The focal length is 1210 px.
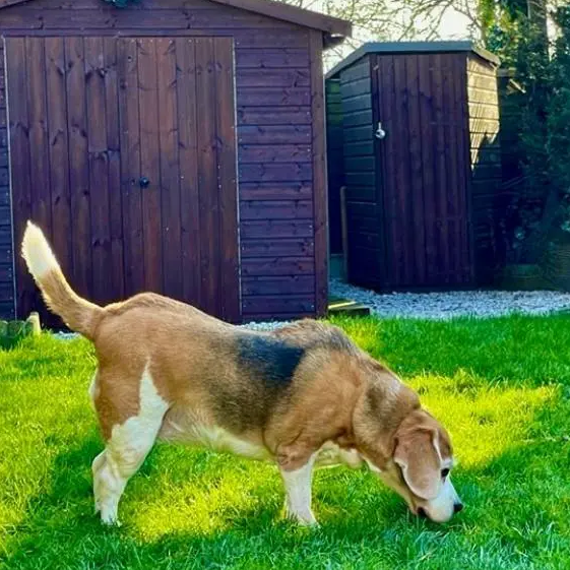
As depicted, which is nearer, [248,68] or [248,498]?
[248,498]

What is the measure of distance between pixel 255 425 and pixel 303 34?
6897 mm

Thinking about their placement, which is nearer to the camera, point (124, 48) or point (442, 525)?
point (442, 525)

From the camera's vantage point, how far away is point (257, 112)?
1056 cm

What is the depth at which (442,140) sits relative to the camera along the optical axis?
42.8 feet

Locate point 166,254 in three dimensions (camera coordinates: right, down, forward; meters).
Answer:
(-1.04, -0.27, 10.60)

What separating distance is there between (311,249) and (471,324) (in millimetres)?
2214

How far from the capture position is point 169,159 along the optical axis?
34.5 ft

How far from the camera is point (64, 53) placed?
10431mm

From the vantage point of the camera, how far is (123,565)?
386cm

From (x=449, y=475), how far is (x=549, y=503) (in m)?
0.41

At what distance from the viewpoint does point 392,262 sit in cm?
1306

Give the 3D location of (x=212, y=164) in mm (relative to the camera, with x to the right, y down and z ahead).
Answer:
(-627, -1052, 10546)

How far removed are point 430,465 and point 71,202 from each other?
6990mm

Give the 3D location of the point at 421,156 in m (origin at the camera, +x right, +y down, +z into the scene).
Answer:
(1.48, -1.39, 13.06)

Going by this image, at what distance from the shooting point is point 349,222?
46.7 feet

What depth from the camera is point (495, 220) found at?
13.4 meters

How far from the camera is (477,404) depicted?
6052 millimetres

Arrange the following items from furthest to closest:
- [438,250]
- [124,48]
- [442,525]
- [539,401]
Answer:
[438,250] > [124,48] > [539,401] > [442,525]

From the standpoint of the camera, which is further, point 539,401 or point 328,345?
point 539,401

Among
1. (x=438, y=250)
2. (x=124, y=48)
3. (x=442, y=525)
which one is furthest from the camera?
(x=438, y=250)

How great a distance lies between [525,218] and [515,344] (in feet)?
18.8

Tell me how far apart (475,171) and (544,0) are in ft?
8.07
